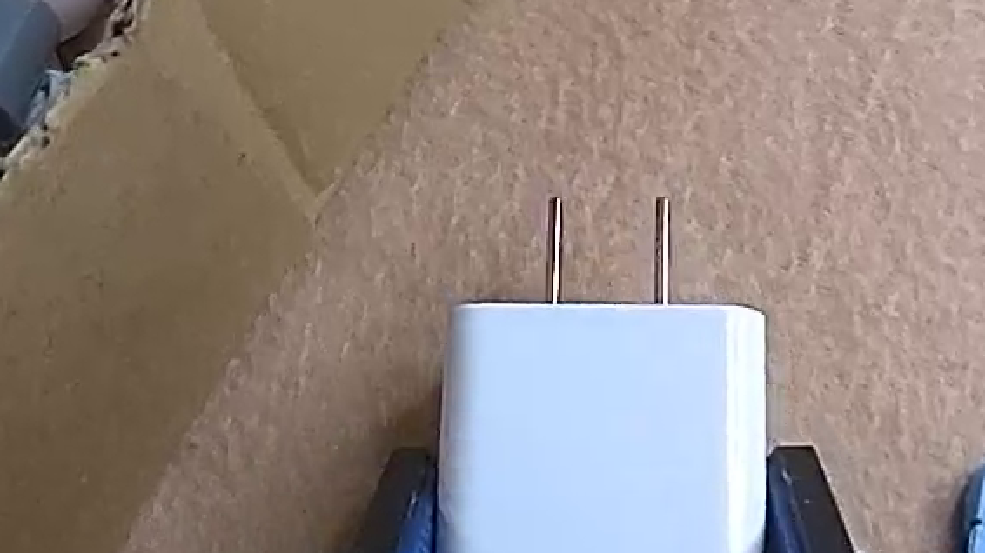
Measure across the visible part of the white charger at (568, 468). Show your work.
Real size ≈ 3.4 cm
Edges: (441, 465), (764, 473)
Size in pixels = √((764 - 441)² + (473 - 465)²) = 323 px
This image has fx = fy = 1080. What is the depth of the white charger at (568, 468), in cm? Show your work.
Depth = focal length × real size / size in pixels = 1080 × 3.4 / 323 = 11.4 cm
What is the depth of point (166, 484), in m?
0.133
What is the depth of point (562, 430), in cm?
11.0
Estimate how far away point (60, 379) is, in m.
0.097
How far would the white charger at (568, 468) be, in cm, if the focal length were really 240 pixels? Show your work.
Depth = focal length × real size / size in pixels = 240 × 3.4 / 323 = 2.5 cm
